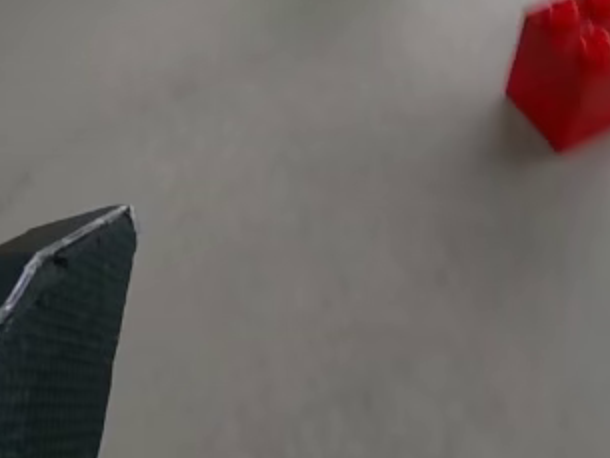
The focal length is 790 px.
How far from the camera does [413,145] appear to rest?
0.24 meters

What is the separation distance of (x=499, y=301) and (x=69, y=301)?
0.15 meters

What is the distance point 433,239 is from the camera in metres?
0.22

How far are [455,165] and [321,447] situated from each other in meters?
0.09

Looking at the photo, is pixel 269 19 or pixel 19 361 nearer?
pixel 19 361

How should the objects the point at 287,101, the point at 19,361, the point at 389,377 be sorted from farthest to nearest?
the point at 287,101 → the point at 389,377 → the point at 19,361

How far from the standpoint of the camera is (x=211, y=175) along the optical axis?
236 millimetres

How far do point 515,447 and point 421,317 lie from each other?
3.9 cm

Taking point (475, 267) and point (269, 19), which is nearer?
point (475, 267)

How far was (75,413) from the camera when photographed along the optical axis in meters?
0.08

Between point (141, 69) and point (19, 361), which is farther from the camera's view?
point (141, 69)

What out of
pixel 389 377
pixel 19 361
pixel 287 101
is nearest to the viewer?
pixel 19 361

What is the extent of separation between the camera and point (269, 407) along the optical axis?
0.657 feet

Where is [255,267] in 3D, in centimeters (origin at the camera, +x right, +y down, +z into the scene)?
(-1.3, 1.0, 21.9)

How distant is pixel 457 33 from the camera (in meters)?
0.26

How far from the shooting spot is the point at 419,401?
0.20m

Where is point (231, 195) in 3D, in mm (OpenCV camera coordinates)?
(-21, -10, 232)

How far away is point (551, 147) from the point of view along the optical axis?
23.5 cm

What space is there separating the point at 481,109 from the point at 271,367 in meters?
0.10

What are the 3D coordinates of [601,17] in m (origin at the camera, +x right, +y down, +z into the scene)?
(0.085, -0.060, 0.216)

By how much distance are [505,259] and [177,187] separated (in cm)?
9.6

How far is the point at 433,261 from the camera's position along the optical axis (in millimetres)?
218

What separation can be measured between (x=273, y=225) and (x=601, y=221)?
9.3cm
